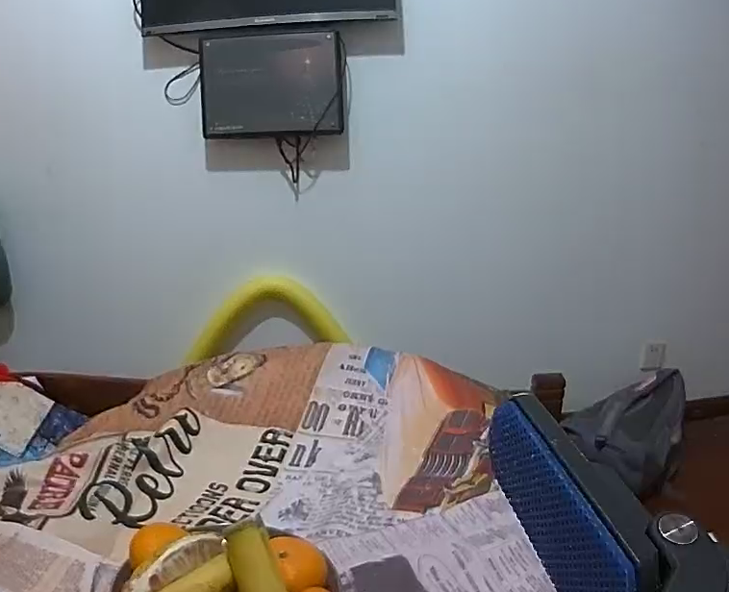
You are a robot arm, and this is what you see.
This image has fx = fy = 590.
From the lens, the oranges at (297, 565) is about 1.5 feet away.
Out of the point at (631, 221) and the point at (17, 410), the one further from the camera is the point at (631, 221).
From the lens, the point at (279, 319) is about 5.8 feet away.
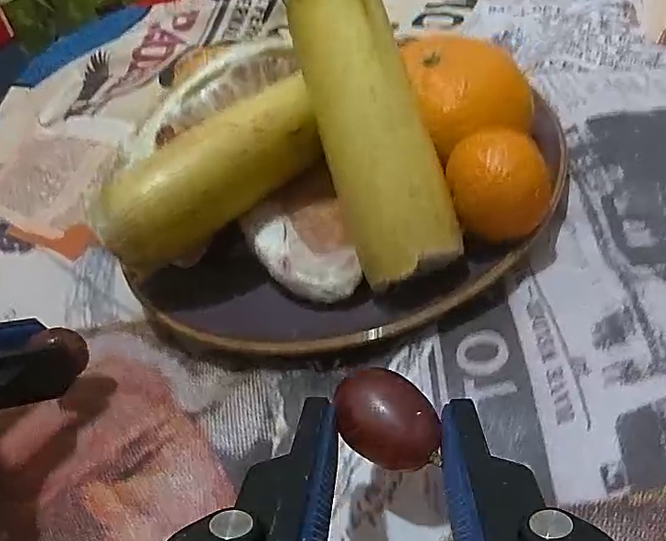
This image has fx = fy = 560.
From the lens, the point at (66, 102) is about 1.4 feet away.
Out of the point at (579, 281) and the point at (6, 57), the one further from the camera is the point at (6, 57).
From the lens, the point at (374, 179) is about 0.6 feet away.
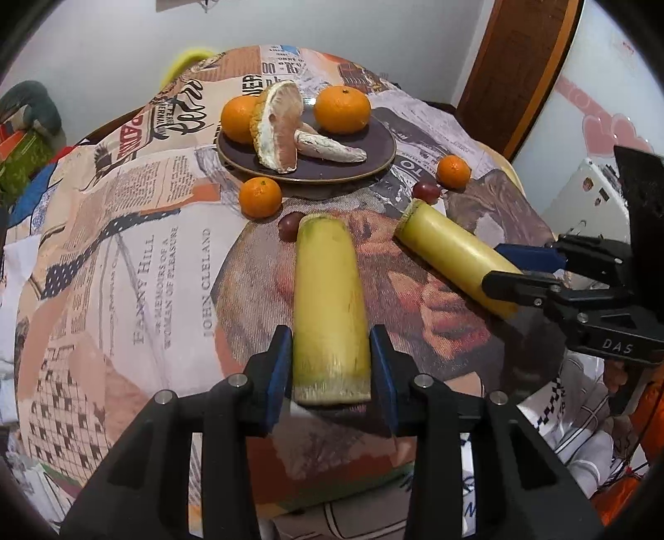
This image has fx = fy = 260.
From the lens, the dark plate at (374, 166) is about 0.8 feet away.
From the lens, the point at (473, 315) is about 0.5 feet away.
